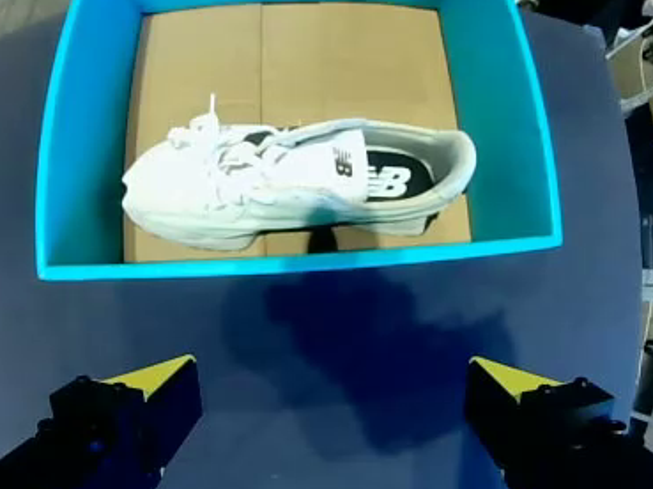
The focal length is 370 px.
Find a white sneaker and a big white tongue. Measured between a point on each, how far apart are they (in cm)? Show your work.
White sneaker: pixel (213, 186), depth ≈ 26.0 cm
Big white tongue: pixel (331, 163), depth ≈ 25.6 cm
Offset in the image plane ≈ 8.8 cm
Depth offset = 26.0 - 25.6 = 0.4 cm
Straight-line distance = sqrt(offset in the image plane^2 + depth offset^2) = sqrt(8.8^2 + 0.4^2) = 8.8 cm
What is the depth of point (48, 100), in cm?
20.0
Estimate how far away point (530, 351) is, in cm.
37.8
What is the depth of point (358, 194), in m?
0.254
